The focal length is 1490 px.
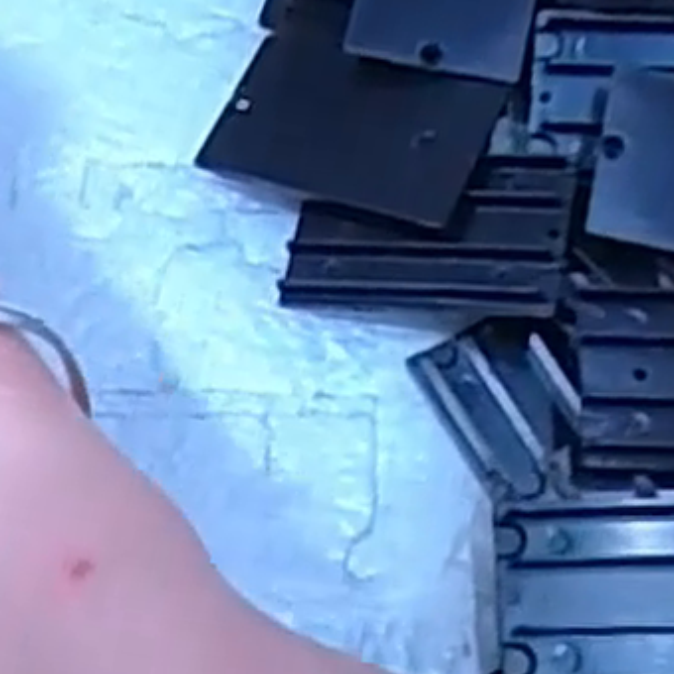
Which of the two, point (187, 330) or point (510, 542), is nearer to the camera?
point (510, 542)

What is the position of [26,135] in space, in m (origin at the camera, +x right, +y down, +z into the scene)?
(-0.064, -0.042, 0.307)

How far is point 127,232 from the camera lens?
306 mm

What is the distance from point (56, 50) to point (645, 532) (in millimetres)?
159

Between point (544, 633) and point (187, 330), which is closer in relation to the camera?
point (544, 633)

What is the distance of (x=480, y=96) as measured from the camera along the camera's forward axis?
303mm

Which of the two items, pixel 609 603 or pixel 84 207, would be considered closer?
pixel 609 603

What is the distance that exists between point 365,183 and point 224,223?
30 millimetres

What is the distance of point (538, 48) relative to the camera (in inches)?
12.00

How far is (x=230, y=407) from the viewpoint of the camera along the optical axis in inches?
11.38

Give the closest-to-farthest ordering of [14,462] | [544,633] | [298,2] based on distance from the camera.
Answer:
[14,462] < [544,633] < [298,2]

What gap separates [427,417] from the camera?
290mm

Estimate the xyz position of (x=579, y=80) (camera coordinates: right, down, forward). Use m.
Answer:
(0.048, -0.051, 0.303)

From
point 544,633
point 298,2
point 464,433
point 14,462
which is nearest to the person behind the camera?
point 14,462

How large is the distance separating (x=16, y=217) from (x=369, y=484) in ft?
0.30

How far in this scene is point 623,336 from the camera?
0.912ft

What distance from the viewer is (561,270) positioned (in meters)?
0.29

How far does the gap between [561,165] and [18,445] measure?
0.14 m

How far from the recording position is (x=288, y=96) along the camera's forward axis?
313 millimetres

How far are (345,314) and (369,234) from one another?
0.054 feet

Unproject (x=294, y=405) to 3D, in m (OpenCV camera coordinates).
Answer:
(-0.008, 0.013, 0.291)

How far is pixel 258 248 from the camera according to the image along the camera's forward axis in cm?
30.4

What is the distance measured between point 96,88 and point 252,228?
0.153 ft
